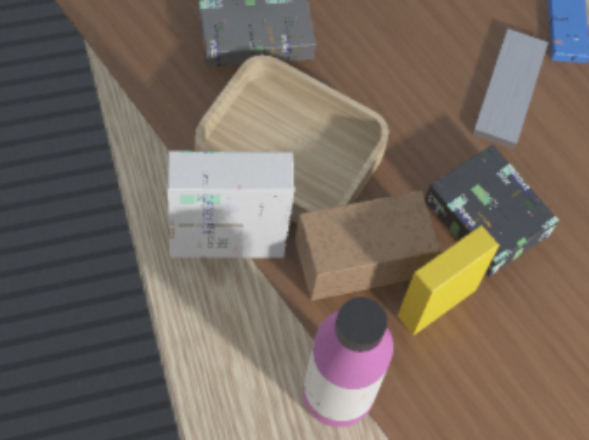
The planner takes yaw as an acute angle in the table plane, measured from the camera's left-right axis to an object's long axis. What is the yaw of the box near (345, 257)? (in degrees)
14
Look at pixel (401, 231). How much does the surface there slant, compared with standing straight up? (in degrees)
90
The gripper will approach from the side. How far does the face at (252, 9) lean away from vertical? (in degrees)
90
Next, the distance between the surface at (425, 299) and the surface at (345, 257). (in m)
0.06
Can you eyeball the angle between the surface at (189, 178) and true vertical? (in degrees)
90
